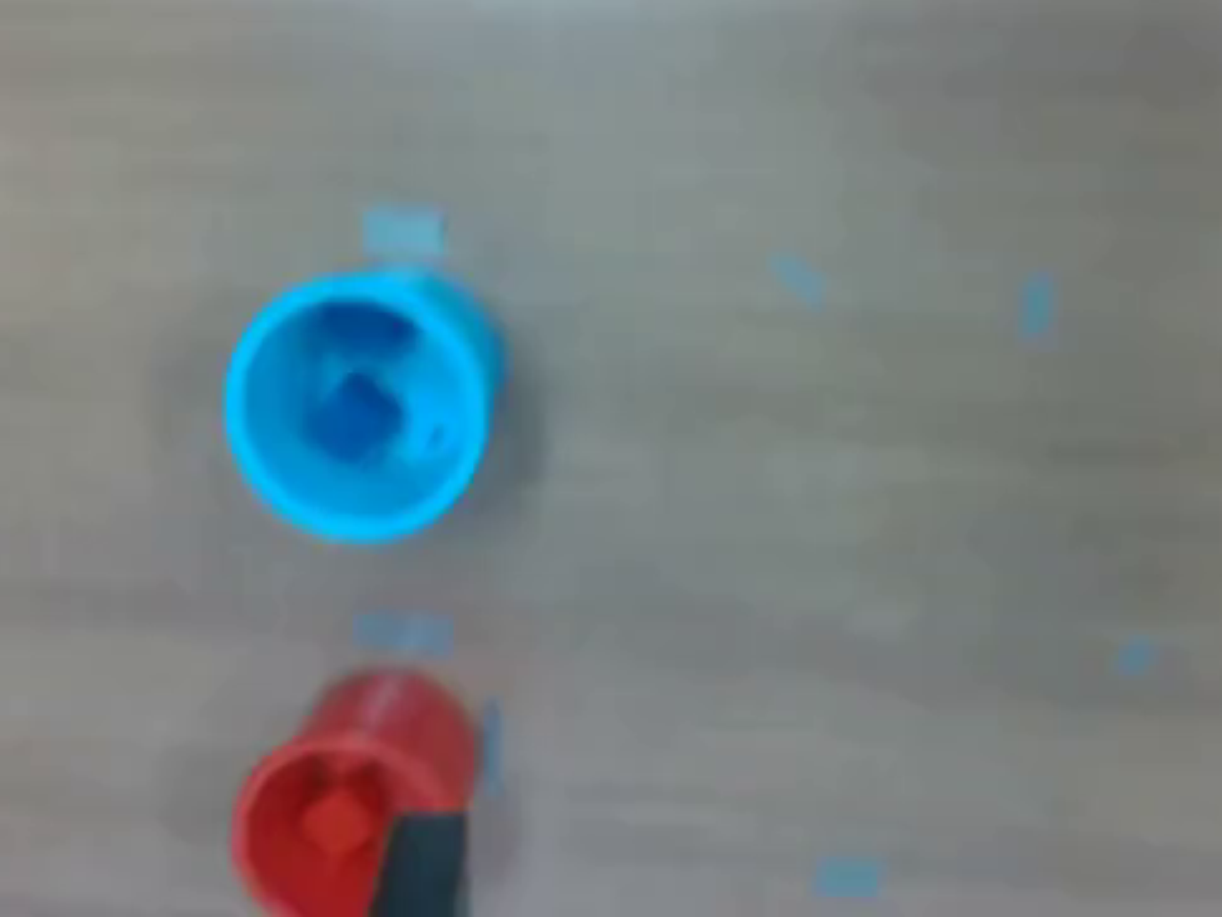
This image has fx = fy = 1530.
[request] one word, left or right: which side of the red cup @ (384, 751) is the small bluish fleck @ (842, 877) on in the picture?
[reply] right
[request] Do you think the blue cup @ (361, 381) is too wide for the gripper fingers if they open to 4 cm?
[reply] yes
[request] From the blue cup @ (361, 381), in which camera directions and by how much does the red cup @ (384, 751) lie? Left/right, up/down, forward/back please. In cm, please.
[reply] right by 1.3 cm, down by 14.5 cm, back by 2.2 cm
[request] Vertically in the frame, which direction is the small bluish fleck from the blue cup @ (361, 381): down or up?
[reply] down
